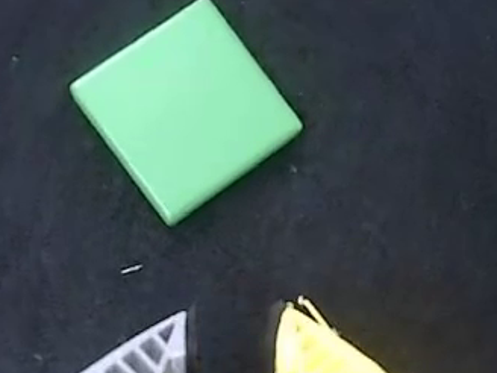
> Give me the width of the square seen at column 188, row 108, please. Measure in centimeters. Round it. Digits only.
4
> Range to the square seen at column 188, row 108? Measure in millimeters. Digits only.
142
